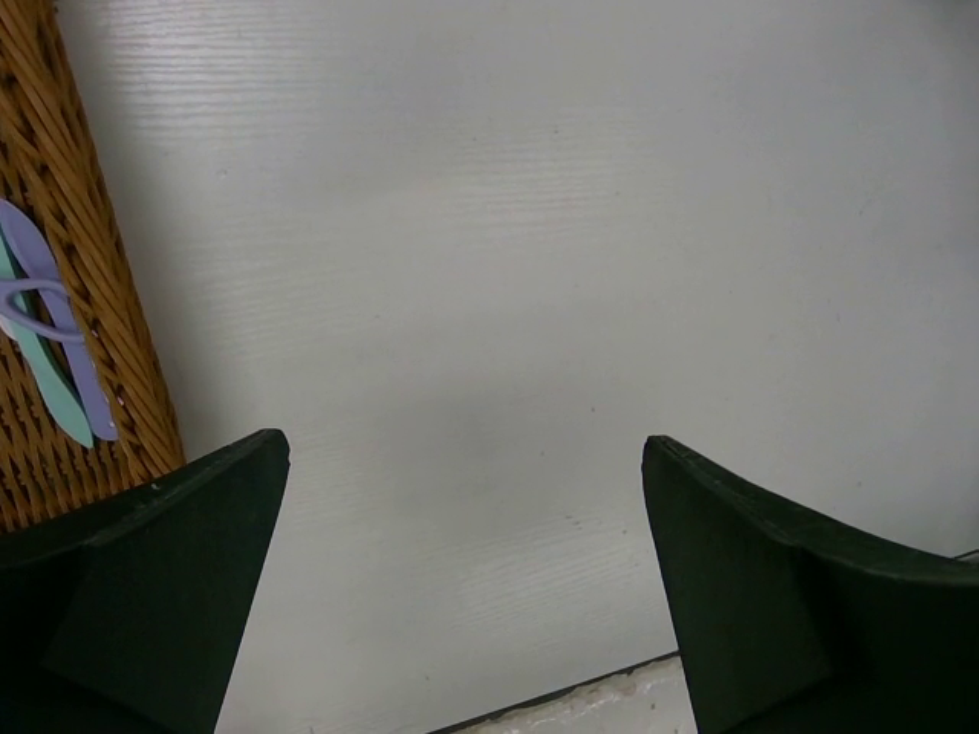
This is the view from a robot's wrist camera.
Determine the left-right offset of the wicker tray near <49, 164> from the fingertips. In cm, please. No need to be exact.
Just about 14 centimeters to the left.
